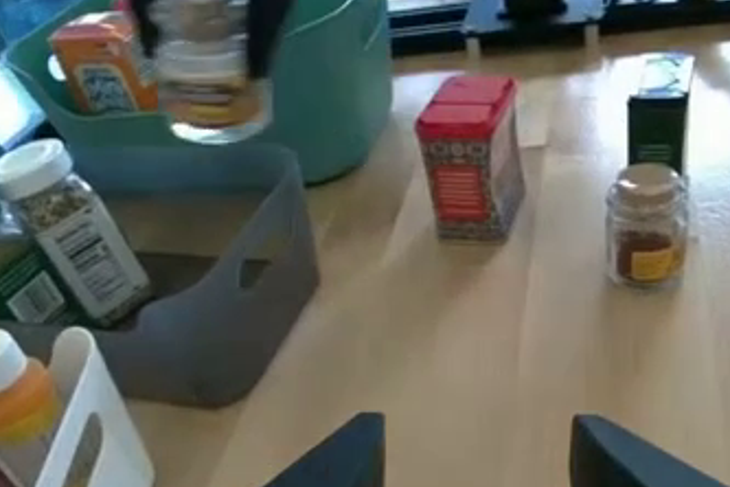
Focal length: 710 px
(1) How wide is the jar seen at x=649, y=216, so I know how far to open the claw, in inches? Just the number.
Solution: 1.5
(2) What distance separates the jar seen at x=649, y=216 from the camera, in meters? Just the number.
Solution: 0.353
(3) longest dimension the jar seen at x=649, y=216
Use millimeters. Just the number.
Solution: 63
